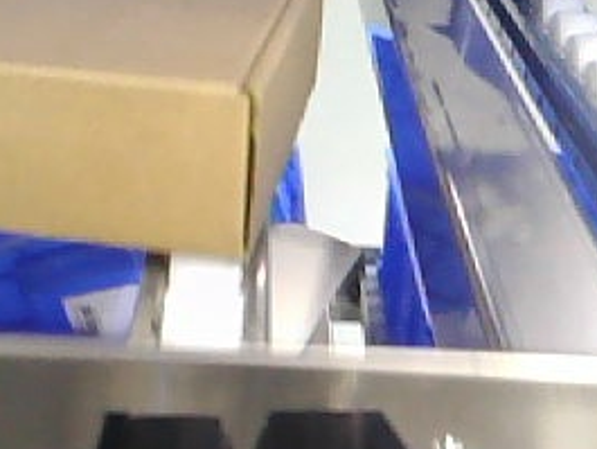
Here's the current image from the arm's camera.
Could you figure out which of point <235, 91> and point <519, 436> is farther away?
Point <235, 91>.
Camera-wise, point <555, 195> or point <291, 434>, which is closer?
Point <291, 434>.
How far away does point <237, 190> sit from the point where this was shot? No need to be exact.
315 mm.
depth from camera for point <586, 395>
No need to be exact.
249 mm.
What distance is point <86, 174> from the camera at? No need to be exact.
316 mm.
